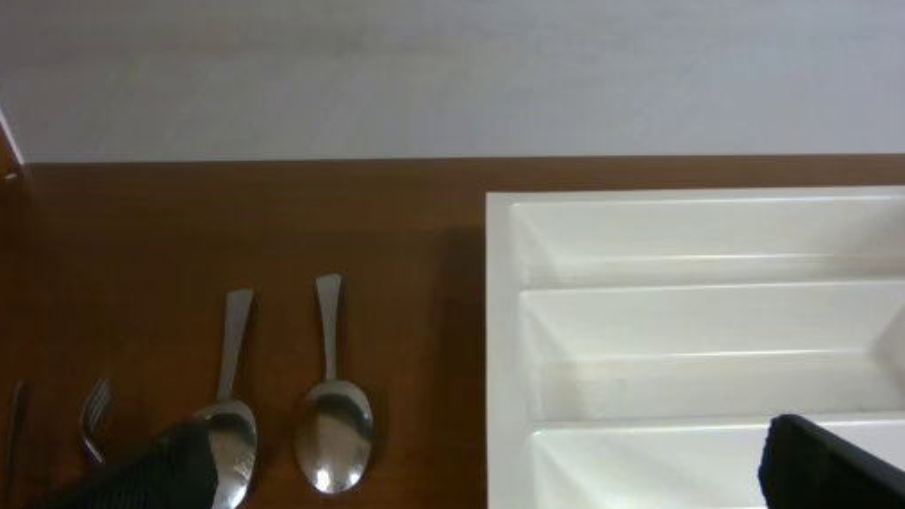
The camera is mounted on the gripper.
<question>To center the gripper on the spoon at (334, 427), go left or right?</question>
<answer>left</answer>
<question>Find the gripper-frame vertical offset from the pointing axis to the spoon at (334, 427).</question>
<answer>down 14.3 centimetres</answer>
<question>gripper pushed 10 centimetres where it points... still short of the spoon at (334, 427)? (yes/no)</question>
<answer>yes</answer>
